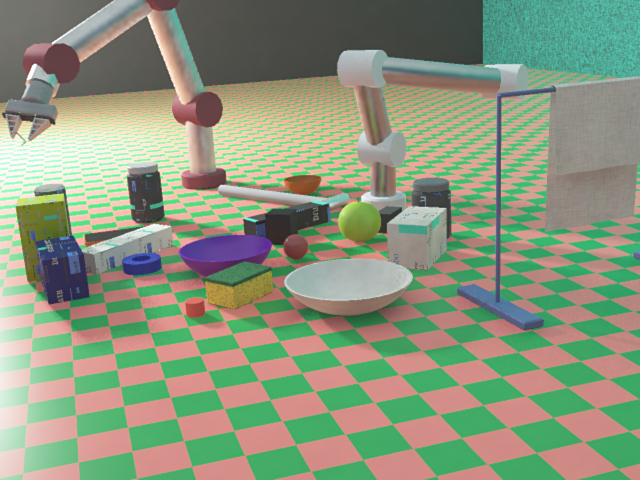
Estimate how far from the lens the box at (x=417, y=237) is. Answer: 1.28 m
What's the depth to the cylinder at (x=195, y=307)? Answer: 1.14 m
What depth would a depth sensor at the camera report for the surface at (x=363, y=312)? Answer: 1.10 m
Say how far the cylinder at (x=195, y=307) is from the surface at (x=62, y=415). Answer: 0.29 m
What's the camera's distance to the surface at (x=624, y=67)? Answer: 3.96 m
